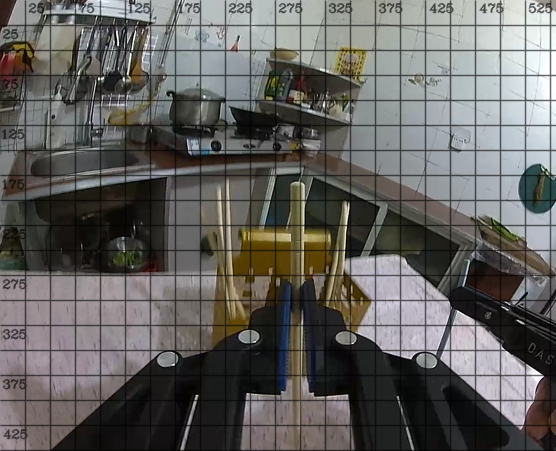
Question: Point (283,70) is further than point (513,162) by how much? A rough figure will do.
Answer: 0.5 metres

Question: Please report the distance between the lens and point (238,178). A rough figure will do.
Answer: 1.3 metres

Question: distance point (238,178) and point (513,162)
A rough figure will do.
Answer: 1.8 metres

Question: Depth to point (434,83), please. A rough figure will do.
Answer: 1.4 metres

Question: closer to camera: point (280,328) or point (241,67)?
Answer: Point (280,328)

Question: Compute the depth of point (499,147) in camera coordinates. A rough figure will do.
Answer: 1.2 metres

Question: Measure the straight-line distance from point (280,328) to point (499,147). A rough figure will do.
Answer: 1.9 metres

